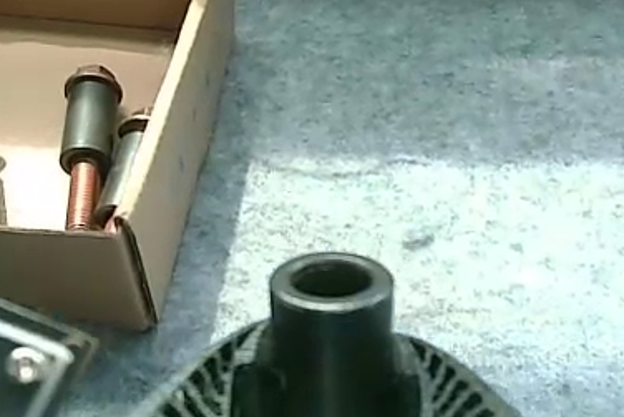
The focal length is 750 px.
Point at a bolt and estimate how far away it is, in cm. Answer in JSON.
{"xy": [93, 88], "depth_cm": 27.9}
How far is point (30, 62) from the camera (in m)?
0.309
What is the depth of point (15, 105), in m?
0.292
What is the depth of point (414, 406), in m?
0.106
